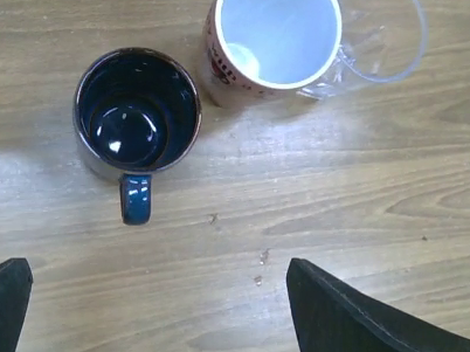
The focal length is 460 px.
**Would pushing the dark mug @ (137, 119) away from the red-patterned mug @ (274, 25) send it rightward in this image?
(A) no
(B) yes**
(A)

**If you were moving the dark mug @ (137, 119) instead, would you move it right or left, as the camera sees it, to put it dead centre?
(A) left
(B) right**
(B)

